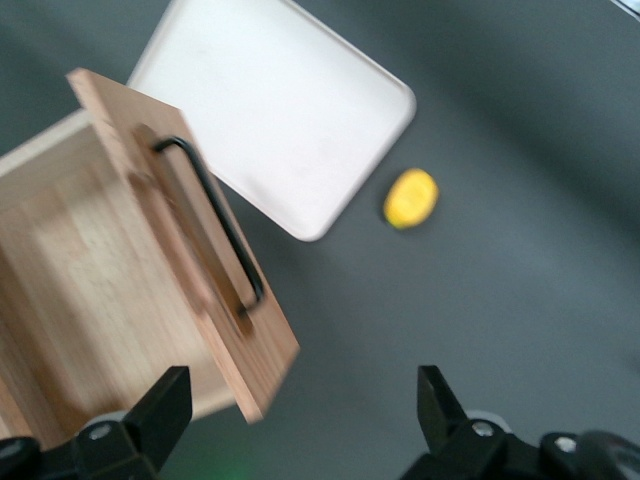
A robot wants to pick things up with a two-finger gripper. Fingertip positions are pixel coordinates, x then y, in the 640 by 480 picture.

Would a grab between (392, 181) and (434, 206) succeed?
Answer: Yes

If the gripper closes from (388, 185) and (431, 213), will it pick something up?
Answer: Yes

